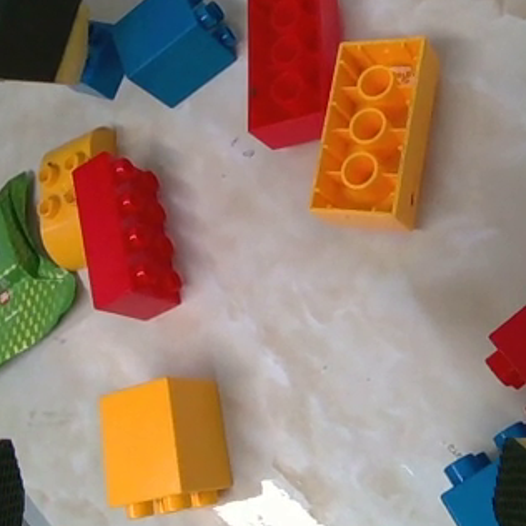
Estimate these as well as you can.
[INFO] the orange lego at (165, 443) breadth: 4.4 centimetres
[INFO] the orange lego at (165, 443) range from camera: 21.7 centimetres
